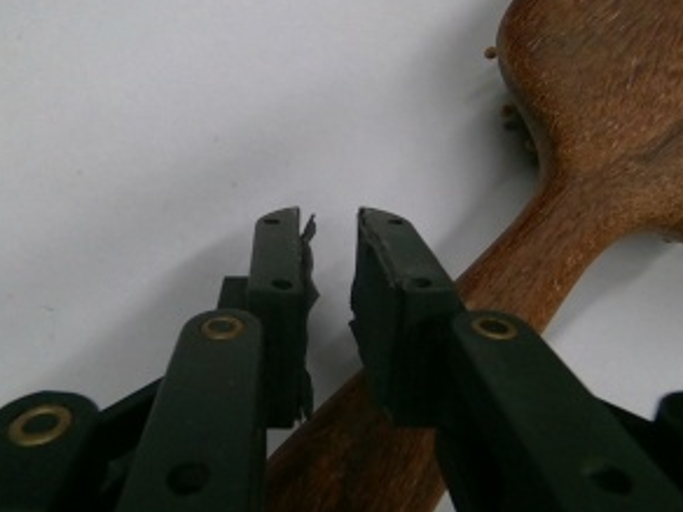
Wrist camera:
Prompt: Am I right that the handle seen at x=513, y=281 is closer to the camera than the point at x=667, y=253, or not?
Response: yep

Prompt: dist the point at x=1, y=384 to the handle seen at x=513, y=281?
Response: 11.0 cm

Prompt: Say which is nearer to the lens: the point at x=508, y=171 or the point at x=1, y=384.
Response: the point at x=1, y=384

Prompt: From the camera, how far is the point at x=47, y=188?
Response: 11.9 cm

